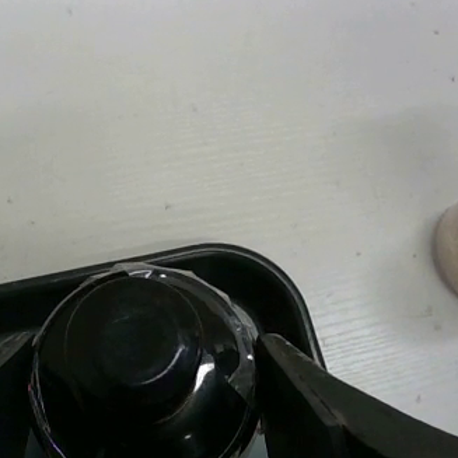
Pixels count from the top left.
(1) If the gripper moves 0.028 m in the direction it points, is it still short of the black tray at pixel (279,286), or not? Answer yes or no.
Solution: yes
(2) I need to line up with the black tray at pixel (279,286). How far sideways, in metres? Roughly is fine.
Solution: right 0.05
(3) how far from the black-capped bottle at pixel (143,370) are the gripper tips right now
Use metres. Roughly is fine. Just the number.
Solution: 0.03
